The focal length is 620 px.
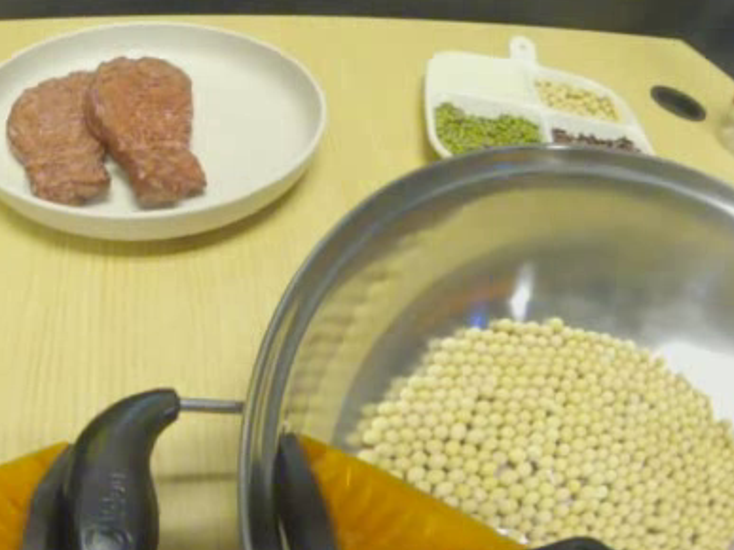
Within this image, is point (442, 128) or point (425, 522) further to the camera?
point (442, 128)

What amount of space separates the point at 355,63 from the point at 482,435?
0.350 meters

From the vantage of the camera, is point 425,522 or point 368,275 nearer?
point 425,522

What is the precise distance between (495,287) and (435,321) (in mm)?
35

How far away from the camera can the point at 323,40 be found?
476mm

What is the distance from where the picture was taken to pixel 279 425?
14.7 centimetres

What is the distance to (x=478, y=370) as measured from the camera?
24.4 centimetres

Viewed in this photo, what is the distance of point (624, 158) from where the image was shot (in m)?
0.256

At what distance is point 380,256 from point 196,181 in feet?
0.461

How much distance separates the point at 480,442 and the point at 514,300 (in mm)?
76

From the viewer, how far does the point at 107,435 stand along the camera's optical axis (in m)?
0.125

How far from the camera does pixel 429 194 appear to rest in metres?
0.220

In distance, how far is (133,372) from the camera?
236 millimetres

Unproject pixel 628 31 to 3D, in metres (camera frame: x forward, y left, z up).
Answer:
(0.643, -0.342, 0.303)

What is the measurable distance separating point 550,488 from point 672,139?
36.3 centimetres

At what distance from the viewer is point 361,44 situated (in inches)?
18.86

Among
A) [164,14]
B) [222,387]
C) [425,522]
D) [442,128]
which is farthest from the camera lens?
[164,14]

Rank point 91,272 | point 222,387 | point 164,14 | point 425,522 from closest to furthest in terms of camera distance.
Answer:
point 425,522
point 222,387
point 91,272
point 164,14

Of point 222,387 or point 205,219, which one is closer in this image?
point 222,387

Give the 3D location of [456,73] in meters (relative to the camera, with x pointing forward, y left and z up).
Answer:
(0.424, -0.072, 0.163)

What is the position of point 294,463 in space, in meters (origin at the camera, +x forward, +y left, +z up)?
(0.132, 0.013, -0.049)

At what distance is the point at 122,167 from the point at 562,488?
276 mm

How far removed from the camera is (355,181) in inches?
13.75
